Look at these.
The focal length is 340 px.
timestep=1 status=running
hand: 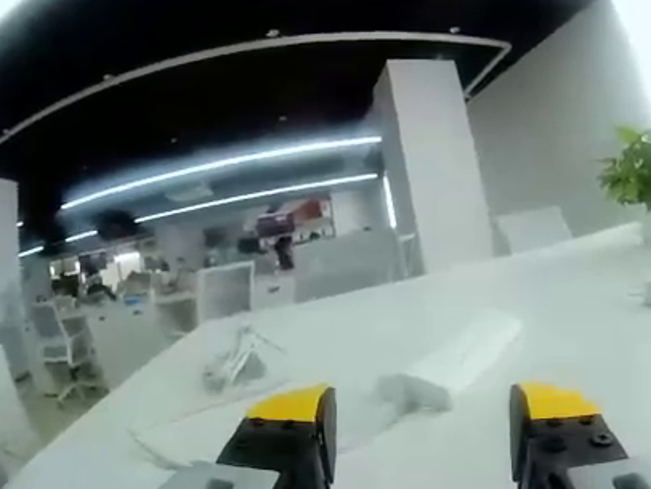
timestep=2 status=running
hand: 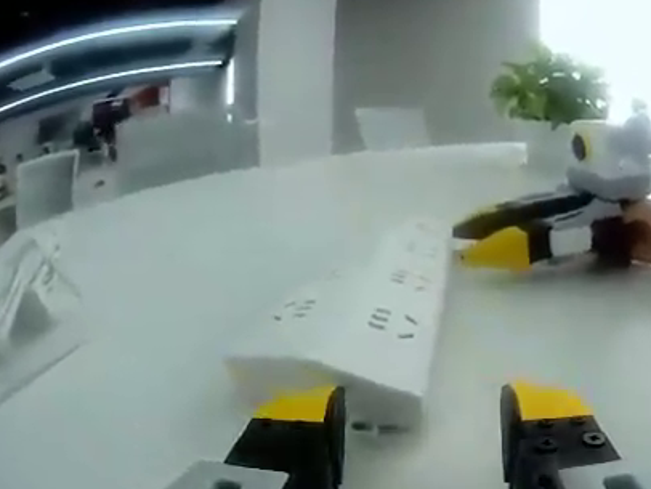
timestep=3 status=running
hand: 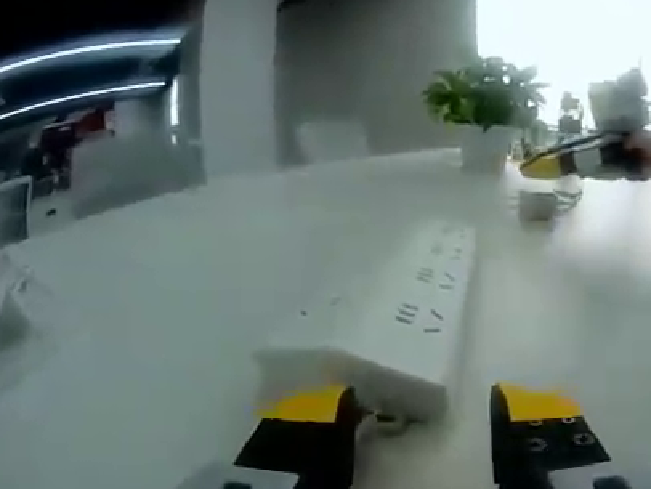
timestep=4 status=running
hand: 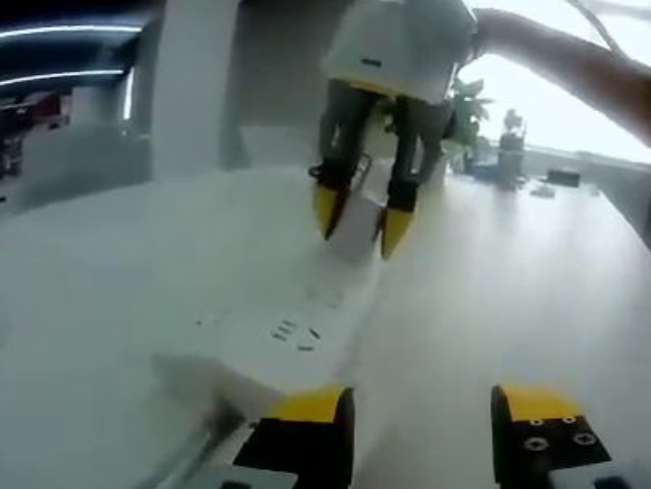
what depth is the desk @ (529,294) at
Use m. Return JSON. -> {"value_m": 0.27}
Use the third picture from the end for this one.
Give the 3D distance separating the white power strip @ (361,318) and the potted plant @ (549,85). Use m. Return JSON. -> {"value_m": 0.82}
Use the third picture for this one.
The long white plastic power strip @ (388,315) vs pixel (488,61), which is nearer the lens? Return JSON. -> {"value": "long white plastic power strip @ (388,315)"}
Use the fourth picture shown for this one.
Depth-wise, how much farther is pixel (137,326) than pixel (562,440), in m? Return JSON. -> {"value_m": 0.15}
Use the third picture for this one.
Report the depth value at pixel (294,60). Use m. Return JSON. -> {"value_m": 3.18}
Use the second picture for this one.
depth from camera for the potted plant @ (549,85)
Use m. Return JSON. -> {"value_m": 0.63}
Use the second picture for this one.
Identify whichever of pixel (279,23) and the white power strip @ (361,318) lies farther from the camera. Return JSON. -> {"value": "pixel (279,23)"}
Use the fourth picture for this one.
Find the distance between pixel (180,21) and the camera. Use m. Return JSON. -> {"value_m": 2.07}
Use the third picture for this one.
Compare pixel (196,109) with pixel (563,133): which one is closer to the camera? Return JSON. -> {"value": "pixel (563,133)"}
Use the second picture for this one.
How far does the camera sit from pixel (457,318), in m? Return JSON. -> {"value_m": 0.20}
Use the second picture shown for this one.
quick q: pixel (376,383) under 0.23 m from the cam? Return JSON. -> {"value": true}
